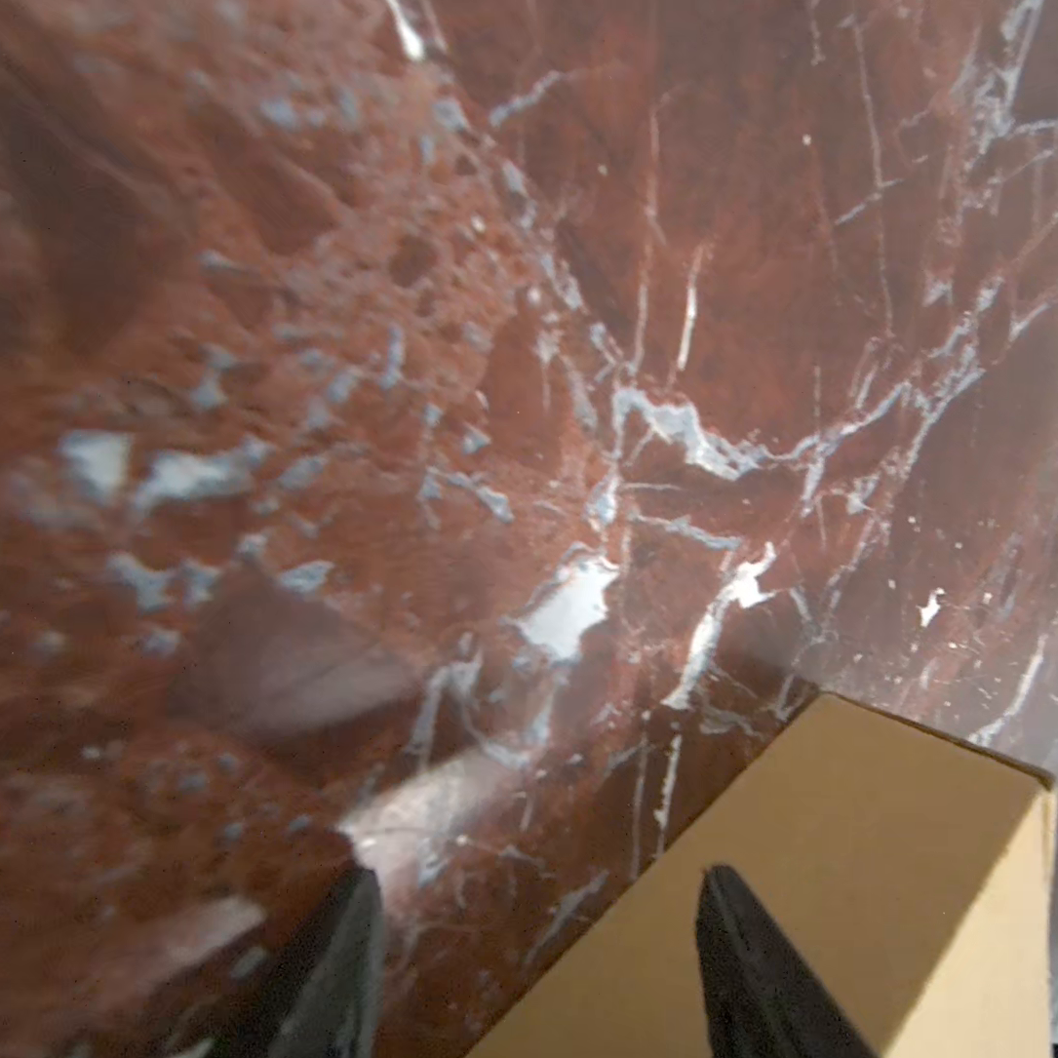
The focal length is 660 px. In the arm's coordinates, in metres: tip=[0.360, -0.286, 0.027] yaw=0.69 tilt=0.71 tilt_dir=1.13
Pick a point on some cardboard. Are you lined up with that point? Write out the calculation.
Cardboard: pixel (882, 832)
Where the gripper would land if lowered vertically: (465, 846)
Offset right in the image ≈ 0.080 m
Offset up in the image ≈ -0.014 m, after correcting for the viewing angle (in raw pixels, the point is above the landing spot)
Image right, in the arm's axes = (cos(yaw), sin(yaw)) = (cos(0.69), sin(0.69)) = (0.771, 0.637)
Image up, in the arm's axes = (-sin(yaw), cos(yaw)) = (-0.637, 0.771)
Move = offset right * image right + offset up * image up = 0.080 * (0.771, 0.637) + (-0.014) * (-0.637, 0.771) = (0.071, 0.040) m
Goal = tip + move = (0.360, -0.286) + (0.071, 0.040) = (0.431, -0.246) m
Length of the move = sqrt(0.071^2 + 0.040^2) = 0.081 m
Lined up (within 0.02 m)? 0.081 >= 0.02, so no
